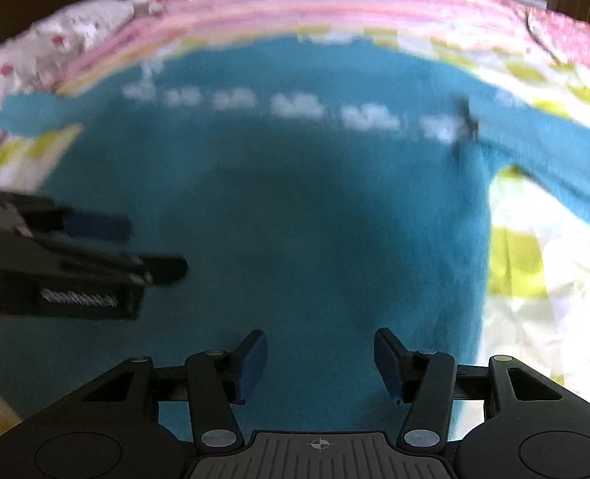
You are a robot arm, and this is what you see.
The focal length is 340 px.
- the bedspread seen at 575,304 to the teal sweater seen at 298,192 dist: 21.4 centimetres
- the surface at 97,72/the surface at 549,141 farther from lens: the surface at 97,72
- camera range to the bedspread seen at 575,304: 17.6 centimetres
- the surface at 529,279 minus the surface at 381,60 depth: -16.4 centimetres
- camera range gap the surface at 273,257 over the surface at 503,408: 15.7 centimetres
